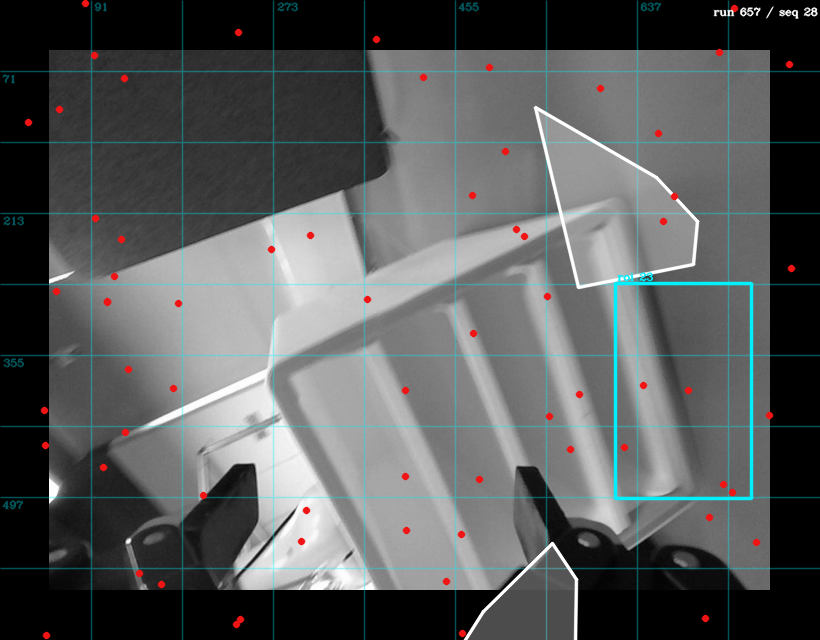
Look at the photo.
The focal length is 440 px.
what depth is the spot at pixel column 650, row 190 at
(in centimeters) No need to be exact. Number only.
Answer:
32
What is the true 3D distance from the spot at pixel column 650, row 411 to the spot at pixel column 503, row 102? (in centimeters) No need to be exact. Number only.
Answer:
32
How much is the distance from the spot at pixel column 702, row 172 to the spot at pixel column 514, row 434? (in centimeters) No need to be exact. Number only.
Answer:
22
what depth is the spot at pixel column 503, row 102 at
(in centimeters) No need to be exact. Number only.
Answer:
43
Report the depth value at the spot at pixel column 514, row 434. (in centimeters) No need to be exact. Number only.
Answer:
34
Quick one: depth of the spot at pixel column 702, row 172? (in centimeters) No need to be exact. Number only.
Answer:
27
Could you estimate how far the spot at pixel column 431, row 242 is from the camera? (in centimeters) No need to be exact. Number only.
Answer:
76
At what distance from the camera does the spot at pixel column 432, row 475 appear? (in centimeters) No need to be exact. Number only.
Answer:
32
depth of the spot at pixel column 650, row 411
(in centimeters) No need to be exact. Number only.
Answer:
38
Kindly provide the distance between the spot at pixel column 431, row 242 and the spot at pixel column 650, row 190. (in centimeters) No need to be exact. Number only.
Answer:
47
